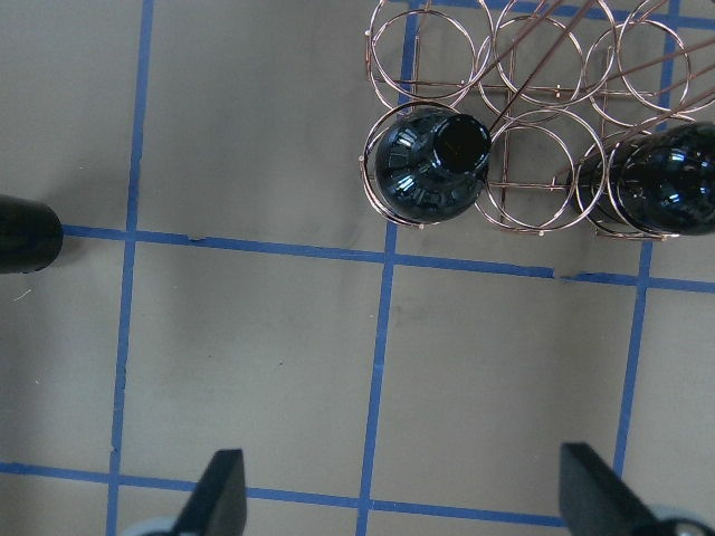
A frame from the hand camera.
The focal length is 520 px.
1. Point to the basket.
526,78
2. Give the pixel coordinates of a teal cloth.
can't see any teal cloth
